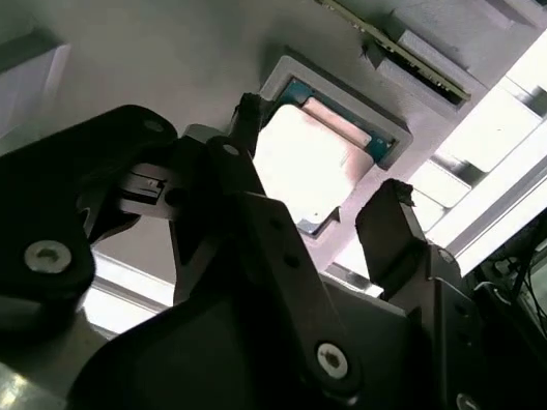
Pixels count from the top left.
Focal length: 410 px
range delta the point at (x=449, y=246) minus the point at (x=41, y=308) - 5.7 inches.
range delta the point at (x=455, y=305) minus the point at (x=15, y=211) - 0.9 inches.
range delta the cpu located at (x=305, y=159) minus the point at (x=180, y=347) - 3.6 inches.
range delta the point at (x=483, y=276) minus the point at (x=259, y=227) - 39.5 inches.
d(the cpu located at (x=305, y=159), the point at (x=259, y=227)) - 3.0 inches.
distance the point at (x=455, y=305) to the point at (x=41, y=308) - 3.2 inches.
